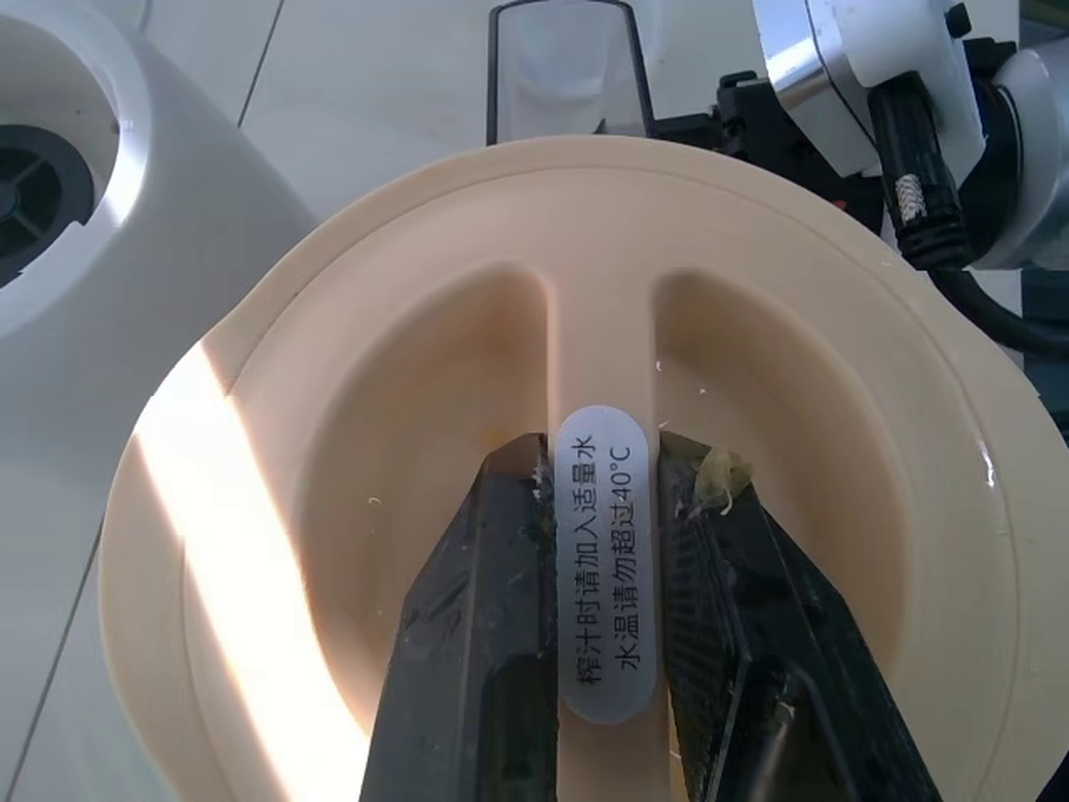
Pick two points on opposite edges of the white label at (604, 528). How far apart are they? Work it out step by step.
Actual size ≈ 4.1 cm
Edge pixels: (601, 404), (611, 722)
Size in pixels = √((611 − 601)² + (722 − 404)²) = 318 px
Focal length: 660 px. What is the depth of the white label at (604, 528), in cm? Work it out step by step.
Depth = focal length × actual size / size in pixels = 660 × 4.1 / 318 = 8.5 cm
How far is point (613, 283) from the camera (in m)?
0.103
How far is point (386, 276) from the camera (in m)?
0.106
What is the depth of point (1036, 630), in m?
0.090
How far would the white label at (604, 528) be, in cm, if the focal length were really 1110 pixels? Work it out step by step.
Depth = focal length × actual size / size in pixels = 1110 × 4.1 / 318 = 14.3 cm
